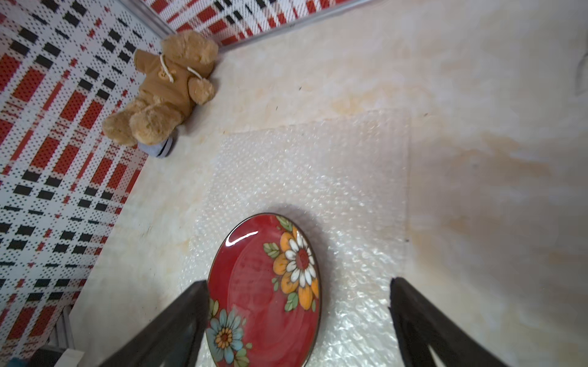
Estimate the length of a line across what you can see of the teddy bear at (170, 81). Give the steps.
Real size ≈ 28.0 cm
Edges: (142, 144), (194, 31)
Size in pixels = √((194 − 142)² + (144 − 31)²) = 124 px
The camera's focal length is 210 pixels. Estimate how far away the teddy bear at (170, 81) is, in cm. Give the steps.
Distance from the camera = focal length × real size ÷ size in pixels = 210 × 28.0 ÷ 124 = 47.4 cm
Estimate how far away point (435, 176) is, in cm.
18.7
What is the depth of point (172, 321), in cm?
7.2
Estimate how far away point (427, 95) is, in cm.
21.7
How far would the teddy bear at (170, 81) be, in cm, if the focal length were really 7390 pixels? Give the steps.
Distance from the camera = focal length × real size ÷ size in pixels = 7390 × 28.0 ÷ 124 = 1668.7 cm
